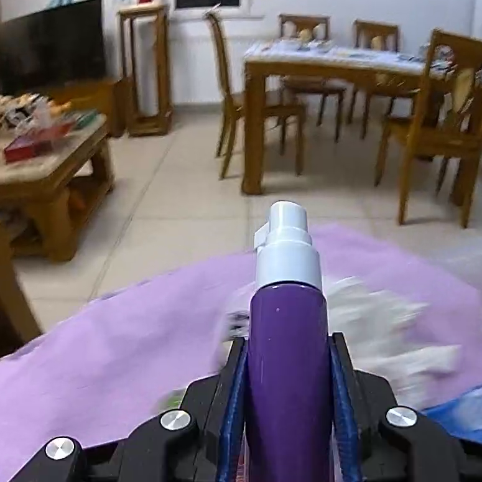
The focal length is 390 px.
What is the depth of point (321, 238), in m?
0.479
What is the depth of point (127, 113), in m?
2.878
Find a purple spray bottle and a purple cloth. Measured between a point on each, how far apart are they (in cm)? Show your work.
Purple spray bottle: pixel (288, 398), depth: about 9.2 cm
Purple cloth: pixel (99, 386), depth: about 26.7 cm
Gap in the image plane: about 16.5 cm
Depth gap = 26.7 - 9.2 = 17.5 cm
Straight-line distance = sqrt(gap in the image plane^2 + depth gap^2) = sqrt(16.5^2 + 17.5^2) = 24.1 cm
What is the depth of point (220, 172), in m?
2.274
